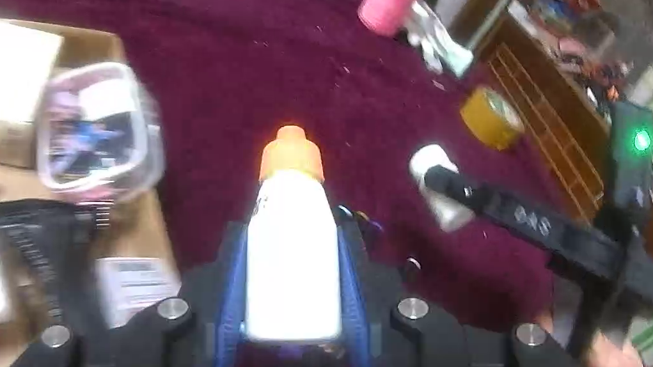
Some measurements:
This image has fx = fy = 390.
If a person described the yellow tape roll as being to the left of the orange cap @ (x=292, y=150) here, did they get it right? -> No.
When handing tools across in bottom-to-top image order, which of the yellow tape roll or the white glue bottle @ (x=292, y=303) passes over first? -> The white glue bottle.
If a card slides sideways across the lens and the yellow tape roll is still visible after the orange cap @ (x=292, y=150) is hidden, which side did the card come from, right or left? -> Left.
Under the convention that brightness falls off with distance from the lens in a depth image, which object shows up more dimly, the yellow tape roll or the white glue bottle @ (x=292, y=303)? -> The yellow tape roll.
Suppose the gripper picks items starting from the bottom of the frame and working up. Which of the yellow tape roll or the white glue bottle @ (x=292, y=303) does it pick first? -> The white glue bottle.
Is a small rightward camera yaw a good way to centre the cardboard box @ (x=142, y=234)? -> No.
